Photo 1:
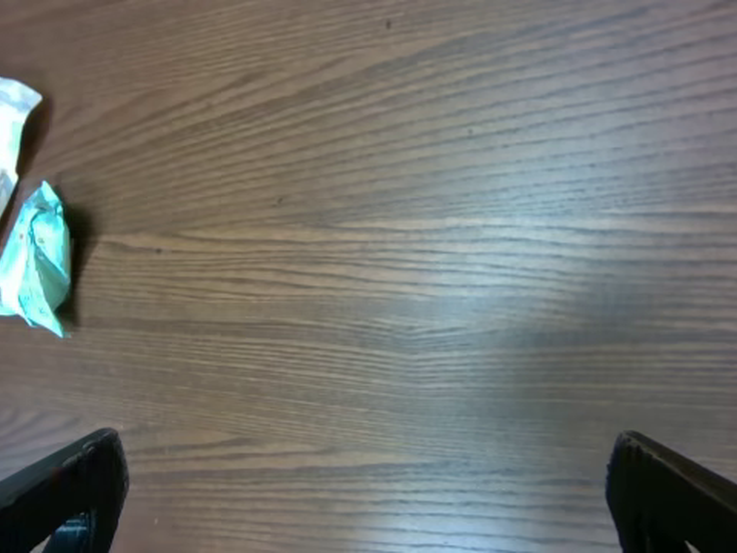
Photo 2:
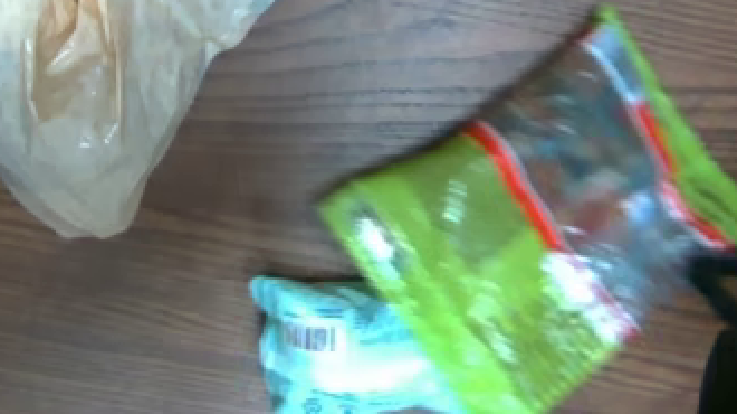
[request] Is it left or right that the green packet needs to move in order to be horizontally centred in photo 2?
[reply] Left.
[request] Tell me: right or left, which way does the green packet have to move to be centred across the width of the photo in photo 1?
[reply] Right.
